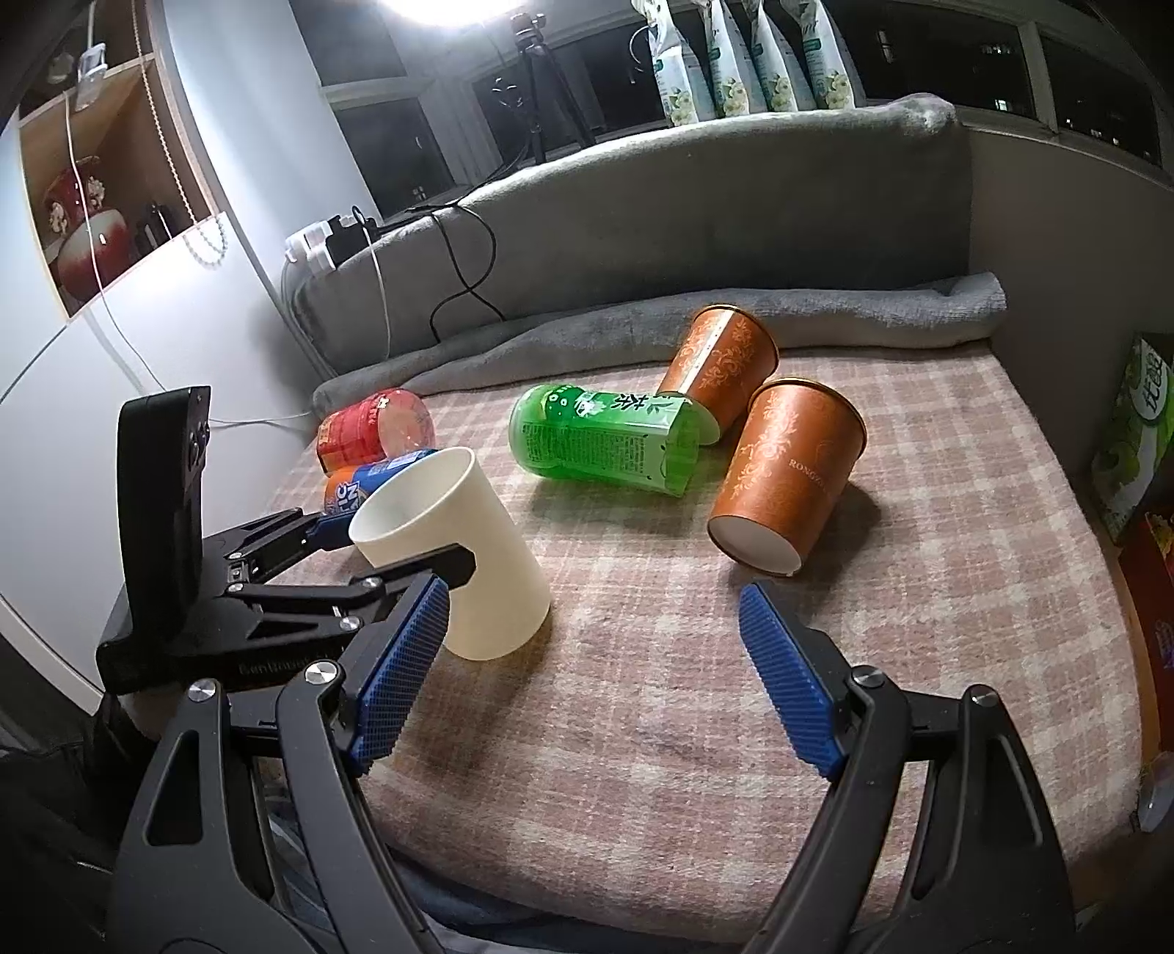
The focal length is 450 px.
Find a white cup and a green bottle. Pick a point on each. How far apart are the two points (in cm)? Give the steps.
White cup: pixel (434, 511), depth ≈ 17.5 cm
Green bottle: pixel (569, 432), depth ≈ 27.7 cm
Difference across the image ≈ 6.3 cm
Depth difference = 27.7 − 17.5 = 10.2 cm
Straight-line distance = √(difference across the image² + depth difference²) = √(6.3² + 10.2²) = 12.0 cm
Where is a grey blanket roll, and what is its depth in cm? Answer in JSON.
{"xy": [963, 310], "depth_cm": 25.0}
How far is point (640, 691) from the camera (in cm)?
19.2
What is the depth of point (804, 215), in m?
0.308
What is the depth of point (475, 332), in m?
0.484
